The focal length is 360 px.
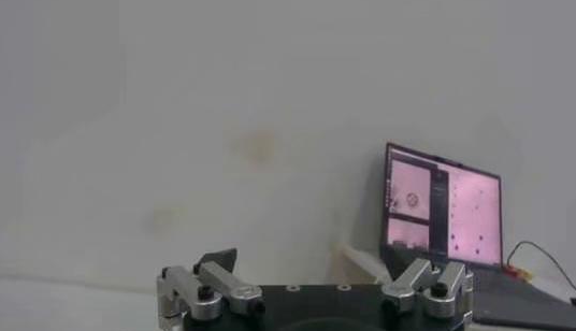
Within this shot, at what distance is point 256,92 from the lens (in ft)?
2.389

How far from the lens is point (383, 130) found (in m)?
0.818

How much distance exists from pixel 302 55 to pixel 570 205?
2.959 ft

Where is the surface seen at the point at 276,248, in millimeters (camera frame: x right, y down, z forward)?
(-24, 177, 752)

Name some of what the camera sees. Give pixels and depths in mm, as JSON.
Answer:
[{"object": "laptop", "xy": [442, 209], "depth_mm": 796}]

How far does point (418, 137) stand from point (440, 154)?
0.076m

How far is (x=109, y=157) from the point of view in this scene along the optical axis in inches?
25.53

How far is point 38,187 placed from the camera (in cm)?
61.5

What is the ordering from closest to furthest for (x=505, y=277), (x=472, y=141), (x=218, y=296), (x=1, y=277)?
1. (x=218, y=296)
2. (x=1, y=277)
3. (x=505, y=277)
4. (x=472, y=141)

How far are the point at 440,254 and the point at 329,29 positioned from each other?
0.545 metres

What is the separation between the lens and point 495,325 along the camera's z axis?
0.482 meters

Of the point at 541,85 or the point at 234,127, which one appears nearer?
the point at 234,127

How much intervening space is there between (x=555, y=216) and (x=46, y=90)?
1.268 meters

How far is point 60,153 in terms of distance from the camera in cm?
62.2

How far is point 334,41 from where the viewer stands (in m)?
0.776

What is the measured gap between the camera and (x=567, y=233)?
1007 mm

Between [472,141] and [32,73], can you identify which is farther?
[472,141]

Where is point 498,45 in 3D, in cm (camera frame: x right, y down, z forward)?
(54.7, -31.1, 90.9)
